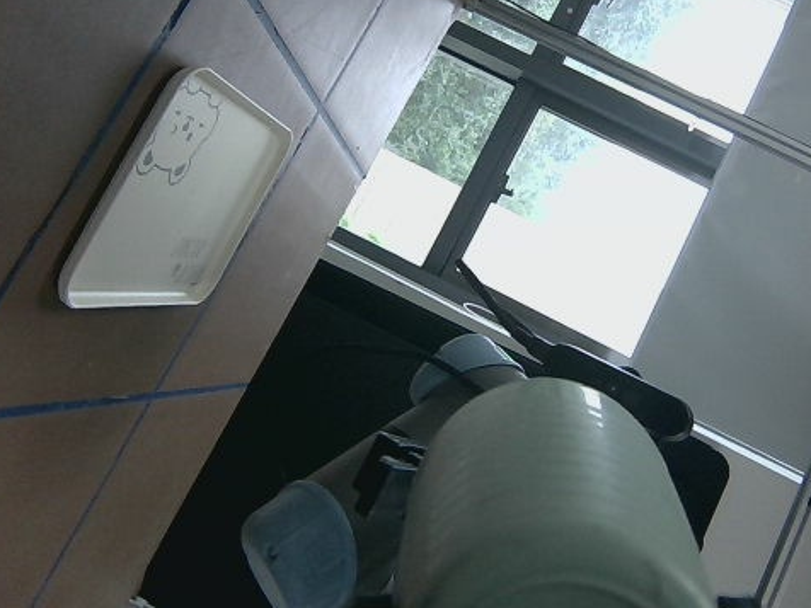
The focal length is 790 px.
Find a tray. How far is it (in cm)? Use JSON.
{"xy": [162, 234], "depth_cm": 74.5}
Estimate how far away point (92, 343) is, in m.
0.717
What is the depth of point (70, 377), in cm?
70.4
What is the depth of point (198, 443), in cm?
118.9
